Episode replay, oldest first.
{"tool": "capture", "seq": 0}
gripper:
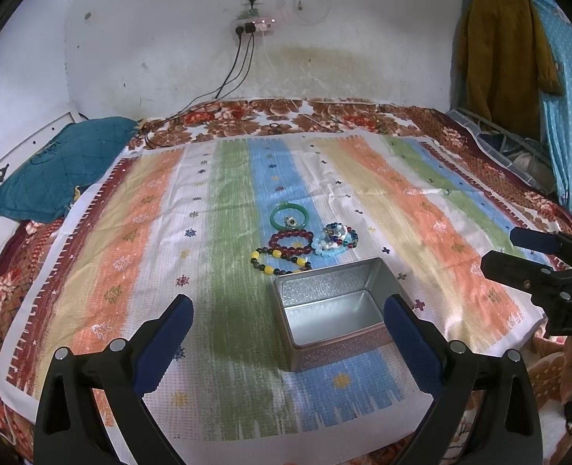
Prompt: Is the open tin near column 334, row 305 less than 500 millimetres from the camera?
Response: yes

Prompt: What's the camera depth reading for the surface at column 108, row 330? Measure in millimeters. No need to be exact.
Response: 241 millimetres

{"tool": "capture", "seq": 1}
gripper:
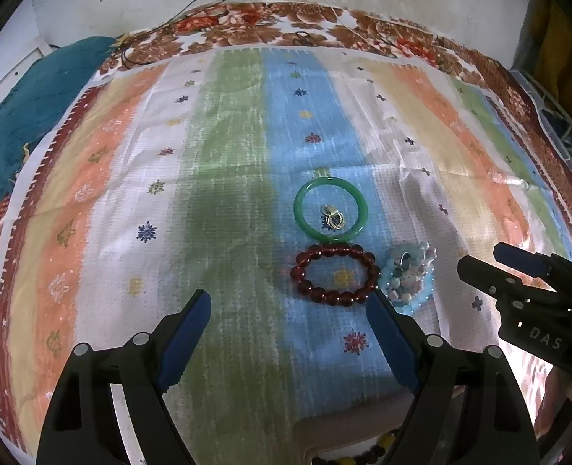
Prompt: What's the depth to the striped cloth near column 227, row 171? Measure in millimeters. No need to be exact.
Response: 250 millimetres

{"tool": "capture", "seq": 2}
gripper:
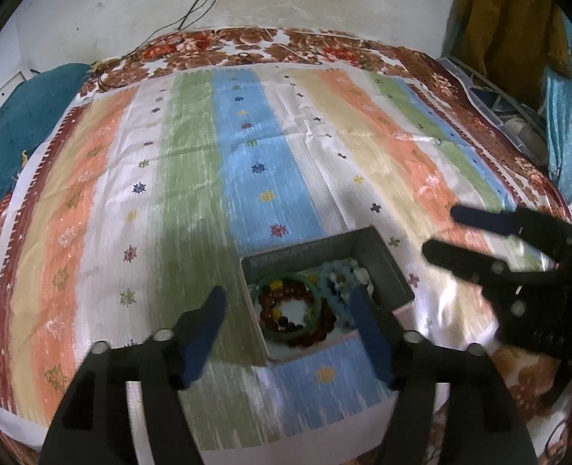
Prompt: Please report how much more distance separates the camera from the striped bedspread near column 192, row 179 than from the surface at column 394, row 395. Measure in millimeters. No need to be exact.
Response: 144 millimetres

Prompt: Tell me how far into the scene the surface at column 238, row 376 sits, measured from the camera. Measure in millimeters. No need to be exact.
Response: 188 millimetres

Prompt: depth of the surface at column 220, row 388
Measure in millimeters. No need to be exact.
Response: 177 millimetres

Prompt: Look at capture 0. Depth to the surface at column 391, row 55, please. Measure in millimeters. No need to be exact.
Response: 841 millimetres

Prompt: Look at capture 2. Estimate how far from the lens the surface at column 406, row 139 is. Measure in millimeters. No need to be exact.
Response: 451 millimetres

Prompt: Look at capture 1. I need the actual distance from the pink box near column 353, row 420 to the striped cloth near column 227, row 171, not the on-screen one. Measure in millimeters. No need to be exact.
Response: 274 millimetres

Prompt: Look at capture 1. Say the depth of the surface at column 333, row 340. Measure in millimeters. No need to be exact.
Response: 175 millimetres

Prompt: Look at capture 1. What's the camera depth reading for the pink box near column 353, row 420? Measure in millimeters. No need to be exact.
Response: 139 millimetres

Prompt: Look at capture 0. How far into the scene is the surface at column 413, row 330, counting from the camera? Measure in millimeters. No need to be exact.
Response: 77 millimetres

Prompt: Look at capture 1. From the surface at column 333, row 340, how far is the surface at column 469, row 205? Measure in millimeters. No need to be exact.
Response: 249 millimetres

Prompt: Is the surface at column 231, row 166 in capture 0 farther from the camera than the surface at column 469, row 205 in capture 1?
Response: yes

